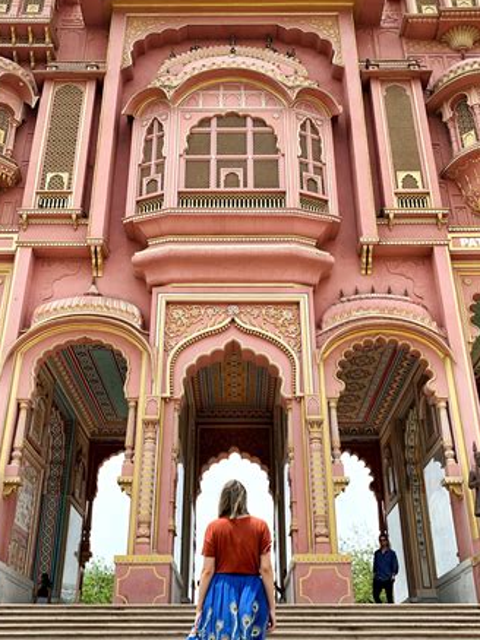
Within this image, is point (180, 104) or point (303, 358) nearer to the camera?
point (303, 358)

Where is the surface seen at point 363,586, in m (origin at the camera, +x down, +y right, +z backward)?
(17.80, 8.23, -46.88)

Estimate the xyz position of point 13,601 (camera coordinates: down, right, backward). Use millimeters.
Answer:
(4682, -3758, -11638)

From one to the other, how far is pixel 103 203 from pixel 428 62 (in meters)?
8.17

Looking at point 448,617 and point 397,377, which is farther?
point 397,377

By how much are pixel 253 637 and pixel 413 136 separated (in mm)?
12212

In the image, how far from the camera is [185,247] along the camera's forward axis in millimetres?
12518

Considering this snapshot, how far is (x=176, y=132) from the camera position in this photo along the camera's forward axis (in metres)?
13.9

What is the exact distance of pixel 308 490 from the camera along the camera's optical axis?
11.0 m

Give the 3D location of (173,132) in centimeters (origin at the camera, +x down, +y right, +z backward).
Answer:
(-371, -131, -1386)

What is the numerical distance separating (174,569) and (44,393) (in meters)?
5.83

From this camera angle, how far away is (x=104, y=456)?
63.6 ft

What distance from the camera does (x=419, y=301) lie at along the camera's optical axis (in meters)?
12.8

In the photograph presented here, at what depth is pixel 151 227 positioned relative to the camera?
12.8m

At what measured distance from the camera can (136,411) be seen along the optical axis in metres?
11.6

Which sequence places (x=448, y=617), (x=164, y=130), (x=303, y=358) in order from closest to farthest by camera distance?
1. (x=448, y=617)
2. (x=303, y=358)
3. (x=164, y=130)

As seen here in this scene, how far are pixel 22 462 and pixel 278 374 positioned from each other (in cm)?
448

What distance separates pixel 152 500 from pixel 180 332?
9.55ft

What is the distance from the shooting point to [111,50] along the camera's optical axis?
15.3 m

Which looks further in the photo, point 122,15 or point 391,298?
point 122,15

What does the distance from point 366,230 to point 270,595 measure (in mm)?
9743

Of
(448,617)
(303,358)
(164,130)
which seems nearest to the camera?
(448,617)

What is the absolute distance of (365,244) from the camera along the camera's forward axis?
1295 cm
